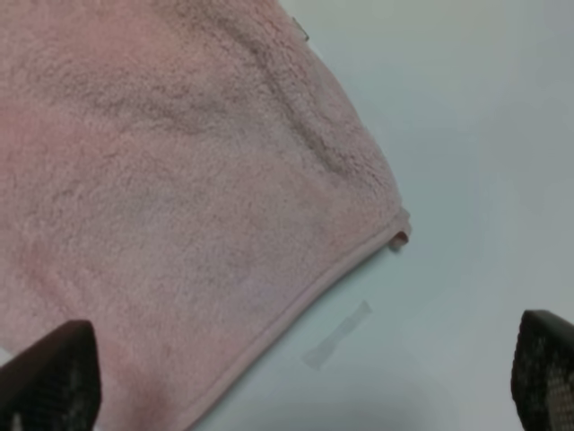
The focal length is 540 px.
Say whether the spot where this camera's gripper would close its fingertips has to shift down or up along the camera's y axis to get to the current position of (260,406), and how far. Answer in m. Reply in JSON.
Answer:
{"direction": "down", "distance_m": 0.056}

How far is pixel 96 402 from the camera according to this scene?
12.2 centimetres

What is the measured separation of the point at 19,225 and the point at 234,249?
0.250ft

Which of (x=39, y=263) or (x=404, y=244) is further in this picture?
(x=404, y=244)

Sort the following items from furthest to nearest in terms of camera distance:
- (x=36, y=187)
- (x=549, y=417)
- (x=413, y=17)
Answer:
(x=413, y=17), (x=36, y=187), (x=549, y=417)

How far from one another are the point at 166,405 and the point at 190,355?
22 millimetres

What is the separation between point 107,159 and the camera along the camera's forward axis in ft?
0.647

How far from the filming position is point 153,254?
0.208m

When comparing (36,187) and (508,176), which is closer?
(36,187)

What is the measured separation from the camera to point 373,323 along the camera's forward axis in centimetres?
26.3

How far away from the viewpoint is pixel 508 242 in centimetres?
28.2

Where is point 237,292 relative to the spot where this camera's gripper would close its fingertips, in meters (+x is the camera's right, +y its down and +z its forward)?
(-0.023, 0.000, 0.098)

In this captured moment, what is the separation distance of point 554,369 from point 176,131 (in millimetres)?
148

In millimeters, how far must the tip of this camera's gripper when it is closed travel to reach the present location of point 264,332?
106

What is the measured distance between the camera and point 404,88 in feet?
0.832

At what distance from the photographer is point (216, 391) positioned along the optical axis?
0.732 feet

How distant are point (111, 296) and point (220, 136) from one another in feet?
0.240

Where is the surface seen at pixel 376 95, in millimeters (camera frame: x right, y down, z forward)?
(40, -55, 250)

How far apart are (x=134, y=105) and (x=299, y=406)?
0.498 feet

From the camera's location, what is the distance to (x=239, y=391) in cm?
24.4

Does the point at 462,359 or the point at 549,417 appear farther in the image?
the point at 462,359

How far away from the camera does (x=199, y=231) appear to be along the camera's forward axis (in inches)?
8.32

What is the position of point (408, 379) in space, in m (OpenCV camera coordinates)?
(0.059, 0.080, 0.272)

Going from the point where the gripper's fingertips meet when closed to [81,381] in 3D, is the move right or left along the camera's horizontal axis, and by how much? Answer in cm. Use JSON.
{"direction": "left", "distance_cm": 4.5}

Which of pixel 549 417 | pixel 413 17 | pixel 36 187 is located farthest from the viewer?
pixel 413 17

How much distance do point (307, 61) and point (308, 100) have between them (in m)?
0.014

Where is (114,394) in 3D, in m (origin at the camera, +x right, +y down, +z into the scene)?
(-0.067, 0.069, 0.212)
